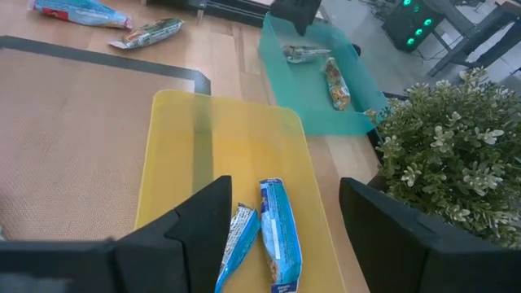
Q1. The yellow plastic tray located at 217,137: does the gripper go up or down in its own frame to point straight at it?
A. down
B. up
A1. A

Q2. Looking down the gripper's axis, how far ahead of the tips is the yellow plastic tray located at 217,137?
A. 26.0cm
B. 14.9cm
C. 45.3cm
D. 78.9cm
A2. A

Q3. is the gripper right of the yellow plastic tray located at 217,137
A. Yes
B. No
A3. A

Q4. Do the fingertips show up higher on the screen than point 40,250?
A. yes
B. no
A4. A

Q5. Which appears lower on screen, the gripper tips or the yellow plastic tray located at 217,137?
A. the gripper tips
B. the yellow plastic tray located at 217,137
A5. A

